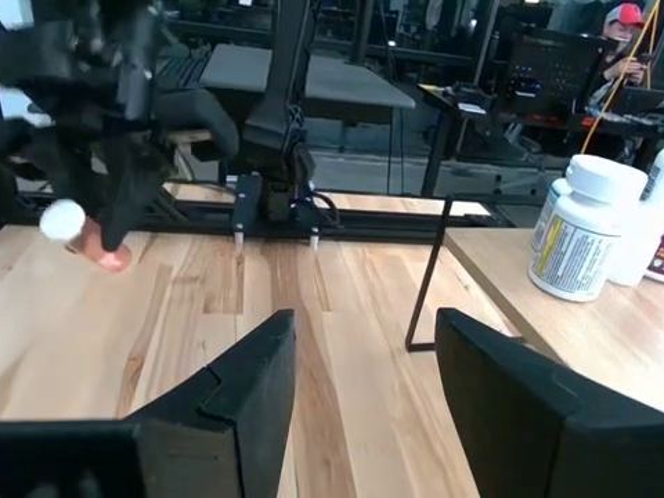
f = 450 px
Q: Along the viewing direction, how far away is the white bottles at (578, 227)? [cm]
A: 29.7
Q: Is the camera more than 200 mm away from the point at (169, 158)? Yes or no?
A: yes
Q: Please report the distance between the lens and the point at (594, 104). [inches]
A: 93.9
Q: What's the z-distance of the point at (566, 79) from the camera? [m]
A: 2.209
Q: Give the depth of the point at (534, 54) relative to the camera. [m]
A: 2.122
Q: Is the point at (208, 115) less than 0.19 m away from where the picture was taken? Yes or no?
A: no
